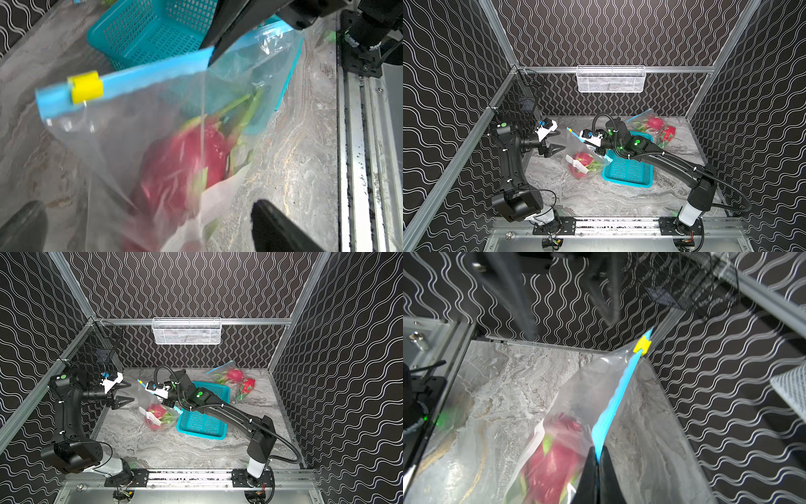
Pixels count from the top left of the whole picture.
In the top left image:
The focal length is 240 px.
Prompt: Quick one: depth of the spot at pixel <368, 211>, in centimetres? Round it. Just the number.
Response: 47

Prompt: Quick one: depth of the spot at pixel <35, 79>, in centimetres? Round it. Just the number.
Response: 46

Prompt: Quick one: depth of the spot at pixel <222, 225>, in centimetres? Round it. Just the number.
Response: 42

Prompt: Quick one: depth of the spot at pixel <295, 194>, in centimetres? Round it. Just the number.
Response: 46

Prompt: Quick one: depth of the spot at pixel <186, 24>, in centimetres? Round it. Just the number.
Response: 58

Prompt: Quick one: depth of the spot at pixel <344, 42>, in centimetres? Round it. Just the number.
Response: 62

